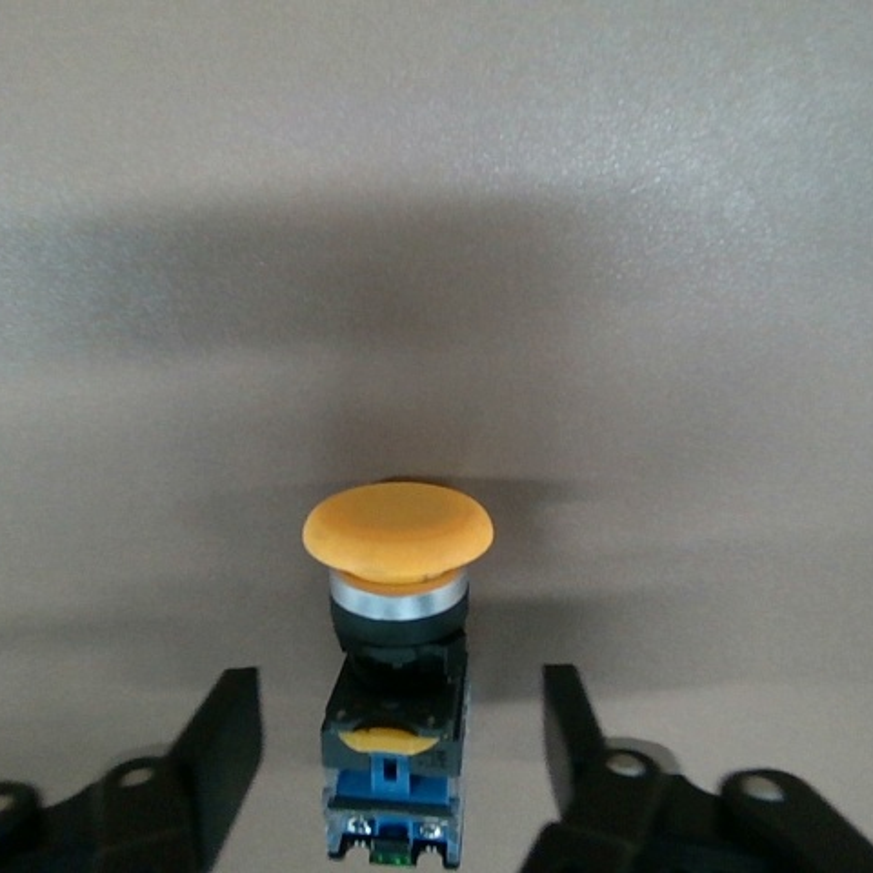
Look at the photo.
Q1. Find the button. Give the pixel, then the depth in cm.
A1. (397, 546), 14.0 cm

